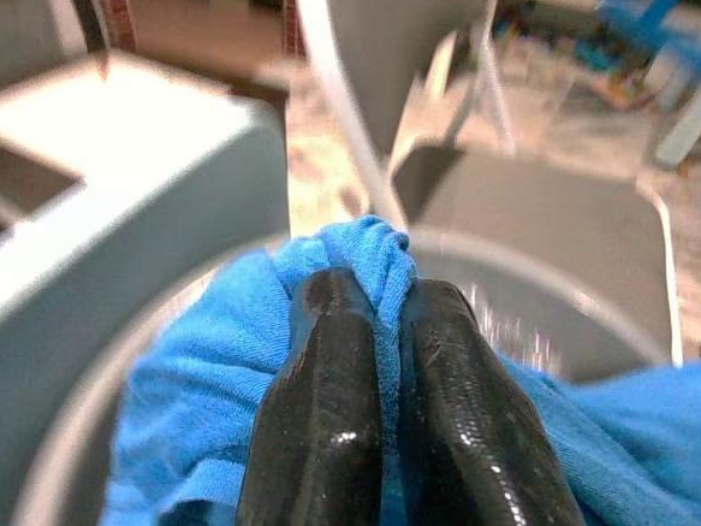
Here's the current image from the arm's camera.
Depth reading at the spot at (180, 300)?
27.7 centimeters
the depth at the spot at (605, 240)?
65.2 centimeters
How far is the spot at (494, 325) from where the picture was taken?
33.4 centimeters
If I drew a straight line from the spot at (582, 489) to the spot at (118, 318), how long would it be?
23.4 centimeters
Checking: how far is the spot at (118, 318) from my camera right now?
25.6 centimeters
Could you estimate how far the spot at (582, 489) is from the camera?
9.9 centimeters
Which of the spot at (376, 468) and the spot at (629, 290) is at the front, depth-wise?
The spot at (376, 468)
